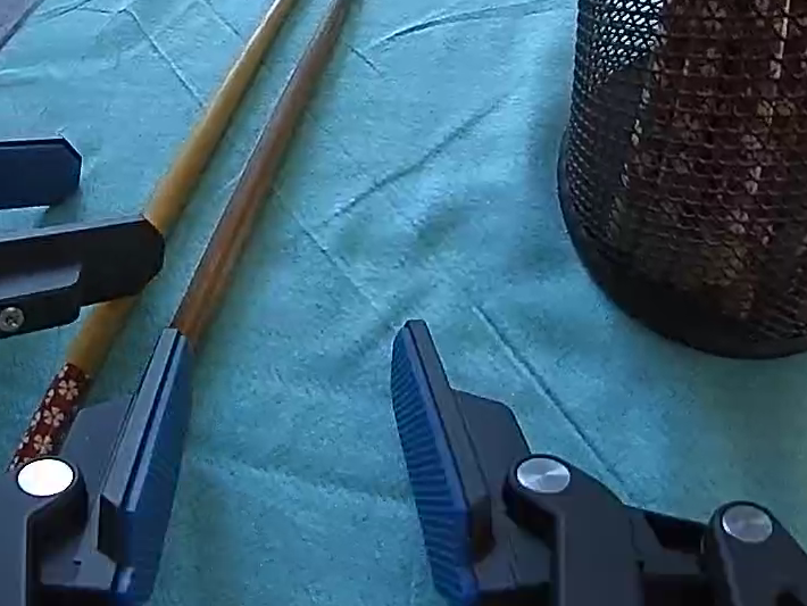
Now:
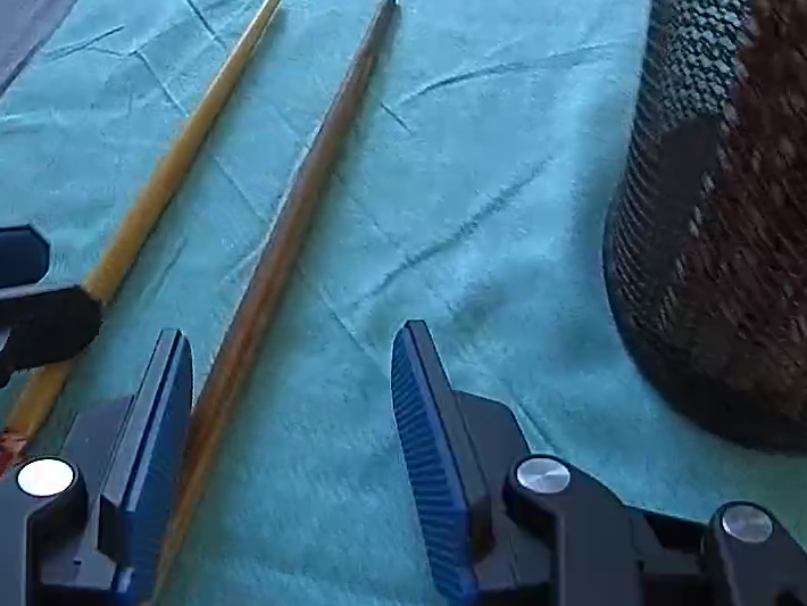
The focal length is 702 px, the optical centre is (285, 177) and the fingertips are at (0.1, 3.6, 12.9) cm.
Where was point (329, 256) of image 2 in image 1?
[302, 182]
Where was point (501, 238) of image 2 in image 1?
[463, 163]
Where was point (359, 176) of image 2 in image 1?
[331, 112]
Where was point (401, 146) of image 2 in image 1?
[371, 85]
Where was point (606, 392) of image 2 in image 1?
[562, 299]
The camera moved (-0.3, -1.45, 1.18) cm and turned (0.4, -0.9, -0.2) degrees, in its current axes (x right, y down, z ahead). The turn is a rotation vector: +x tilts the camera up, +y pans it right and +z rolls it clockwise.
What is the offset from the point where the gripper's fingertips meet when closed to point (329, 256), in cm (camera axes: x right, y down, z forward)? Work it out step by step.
Same point in image 1: (302, 182)
Lens distortion: small
Without the rotation = (302, 182) rotated by (-0.4, 0.9, 0.2) degrees = (313, 187)
Disparity in y = 187 - 256 = -69 px
Pixels from centre = 187 - 177 = 10 px
Depth = (focal length * move down - pixels from centre * move ahead) / disparity = (702 * (-1.45) - 10 * 1.18) / (-69) = (-1017.9 - 11.8) / (-69) = -1029.7 / (-69) = 14.9 cm
Right of the camera = (x - centre x) * depth / focal length = (329 - 285) * 14.9 / 702 = 0.9 cm
Down from the camera = (y - centre y) * depth / focal length = (256 - 177) * 14.9 / 702 = 1.7 cm
Offset = (right, down, depth) - fingertips = (0.9, 1.7, 14.9) - (0.1, 3.6, 12.9) = (0.8, -1.9, 2.0) cm
Would closing now pinch that exact spot? no
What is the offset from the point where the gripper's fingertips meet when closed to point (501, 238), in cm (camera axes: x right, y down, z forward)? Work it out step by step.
Same point in image 1: (463, 163)
Lens distortion: small
Without the rotation = (463, 163) rotated by (-0.4, 0.9, 0.2) degrees = (475, 168)
Disparity in y = 168 - 238 = -70 px
Pixels from centre = 168 - 177 = -9 px
Depth = (focal length * move down - pixels from centre * move ahead) / disparity = (702 * (-1.45) - (-9) * 1.18) / (-70) = (-1017.9 - (-10.62)) / (-70) = -1007.28 / (-70) = 14.4 cm
Right of the camera: about 4.6 cm
Down from the camera: about 1.3 cm
Offset = (right, down, depth) - fingertips = (4.6, 1.3, 14.4) - (0.1, 3.6, 12.9) = (4.5, -2.3, 1.5) cm
Would closing now pinch that exact spot? no
